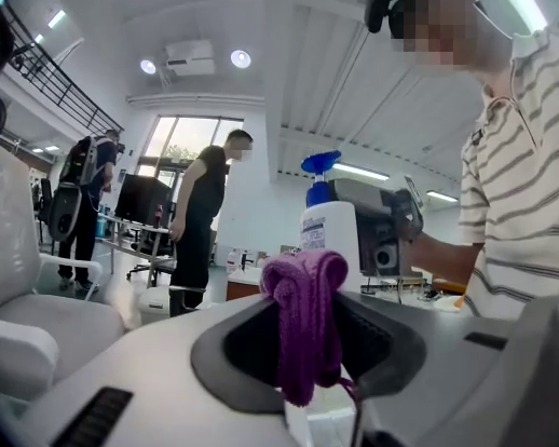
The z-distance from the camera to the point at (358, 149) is 8.2 ft.
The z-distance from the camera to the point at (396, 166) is 8.5 ft.
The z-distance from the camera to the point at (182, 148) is 14.5 ft.
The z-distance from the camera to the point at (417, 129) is 5.4 ft.
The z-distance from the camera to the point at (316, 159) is 0.5 ft.
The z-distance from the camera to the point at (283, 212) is 14.2 ft.
